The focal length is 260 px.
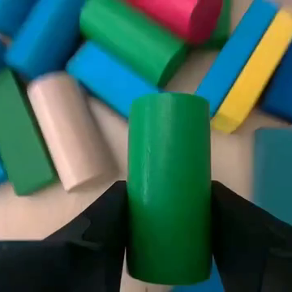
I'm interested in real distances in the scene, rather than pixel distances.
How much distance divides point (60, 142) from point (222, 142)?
3.70 inches

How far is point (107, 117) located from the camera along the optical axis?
0.16m

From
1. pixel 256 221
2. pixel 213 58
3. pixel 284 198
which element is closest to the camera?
pixel 256 221

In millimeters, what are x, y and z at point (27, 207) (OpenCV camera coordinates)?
(-71, 37, 153)

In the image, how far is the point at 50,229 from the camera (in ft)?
0.49

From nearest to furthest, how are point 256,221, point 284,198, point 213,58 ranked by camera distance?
point 256,221, point 284,198, point 213,58

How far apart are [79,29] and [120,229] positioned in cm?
12.8

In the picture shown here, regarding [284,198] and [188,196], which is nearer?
[188,196]

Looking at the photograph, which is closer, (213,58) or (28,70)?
(28,70)

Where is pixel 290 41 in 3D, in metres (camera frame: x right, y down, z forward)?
(0.082, -0.059, 0.153)

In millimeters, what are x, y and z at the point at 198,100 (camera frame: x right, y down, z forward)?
(18, -16, 91)

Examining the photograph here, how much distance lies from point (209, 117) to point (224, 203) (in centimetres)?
3.0

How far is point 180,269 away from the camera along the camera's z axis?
0.264 ft

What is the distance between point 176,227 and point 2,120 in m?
0.12

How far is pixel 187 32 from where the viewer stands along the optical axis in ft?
0.45

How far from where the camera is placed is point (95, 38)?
0.15 meters

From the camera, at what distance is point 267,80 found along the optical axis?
0.519 feet

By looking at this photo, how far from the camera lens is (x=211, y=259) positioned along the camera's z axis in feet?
0.29

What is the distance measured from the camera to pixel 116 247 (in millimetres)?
73

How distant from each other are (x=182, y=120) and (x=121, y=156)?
7.8 centimetres

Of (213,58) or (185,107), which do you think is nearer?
(185,107)

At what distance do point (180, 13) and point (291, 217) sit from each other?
0.12 meters

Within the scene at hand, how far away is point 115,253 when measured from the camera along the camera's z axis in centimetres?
7.2
